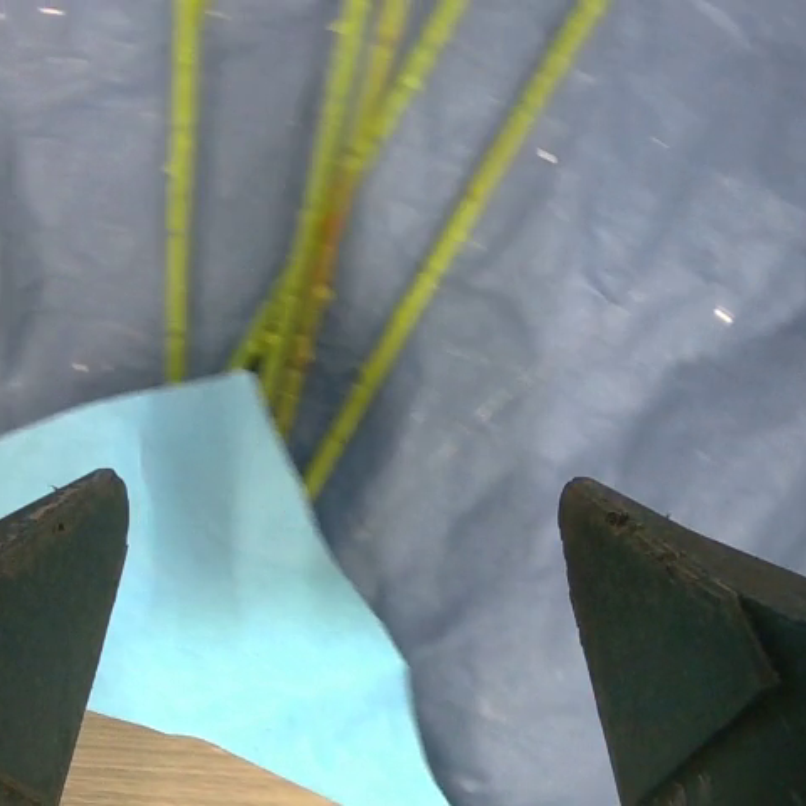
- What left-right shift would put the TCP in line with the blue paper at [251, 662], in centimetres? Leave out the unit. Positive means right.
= -2.8
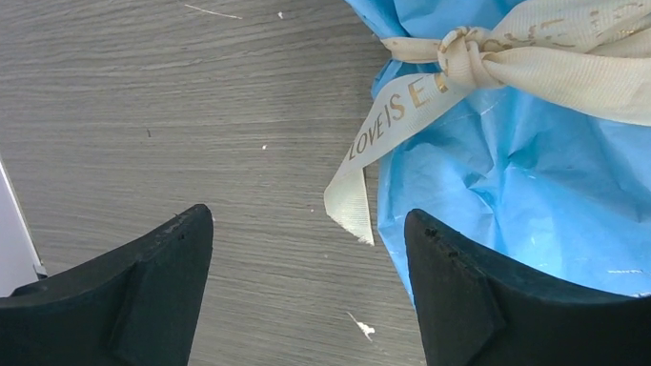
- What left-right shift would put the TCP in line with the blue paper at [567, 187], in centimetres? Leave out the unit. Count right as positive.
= +8.8
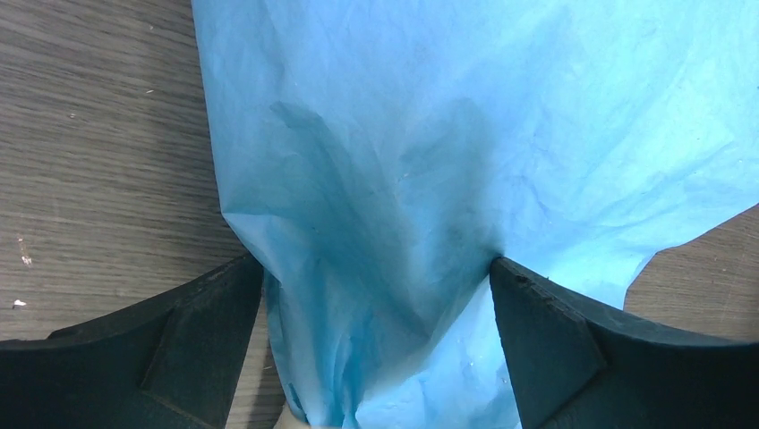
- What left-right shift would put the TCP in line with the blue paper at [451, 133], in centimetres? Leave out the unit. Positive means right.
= +2.1
